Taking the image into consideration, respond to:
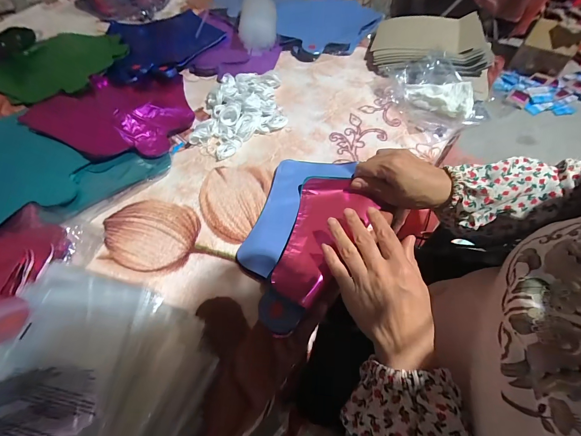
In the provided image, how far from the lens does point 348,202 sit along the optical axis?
357 mm

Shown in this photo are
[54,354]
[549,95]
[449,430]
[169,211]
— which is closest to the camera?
[449,430]

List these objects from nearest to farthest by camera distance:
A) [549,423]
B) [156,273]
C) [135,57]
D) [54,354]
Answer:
[549,423], [54,354], [156,273], [135,57]

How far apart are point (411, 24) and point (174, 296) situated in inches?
26.82

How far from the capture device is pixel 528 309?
0.676 feet

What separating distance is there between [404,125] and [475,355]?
1.091ft

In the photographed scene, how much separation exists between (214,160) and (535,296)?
383 mm

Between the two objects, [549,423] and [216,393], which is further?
[216,393]

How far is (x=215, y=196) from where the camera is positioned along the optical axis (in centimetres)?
37.0

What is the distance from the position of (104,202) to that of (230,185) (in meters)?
0.163

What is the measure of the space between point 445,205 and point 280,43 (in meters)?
0.448

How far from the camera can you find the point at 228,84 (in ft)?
1.566

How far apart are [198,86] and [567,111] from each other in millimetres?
2225

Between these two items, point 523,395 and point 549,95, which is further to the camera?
point 549,95

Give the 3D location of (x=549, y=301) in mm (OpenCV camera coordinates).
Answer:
(195, 63, 207)

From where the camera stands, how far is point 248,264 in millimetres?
310

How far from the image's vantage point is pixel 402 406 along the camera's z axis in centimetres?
22.3

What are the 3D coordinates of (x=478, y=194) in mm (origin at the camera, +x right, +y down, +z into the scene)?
(216, -27, 316)

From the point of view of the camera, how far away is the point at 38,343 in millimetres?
244

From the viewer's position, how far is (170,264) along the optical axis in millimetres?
319

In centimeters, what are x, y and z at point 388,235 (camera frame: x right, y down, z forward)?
(10.2, 1.8, 28.5)

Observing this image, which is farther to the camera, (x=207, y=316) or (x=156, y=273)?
(x=156, y=273)

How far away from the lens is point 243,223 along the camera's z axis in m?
0.348
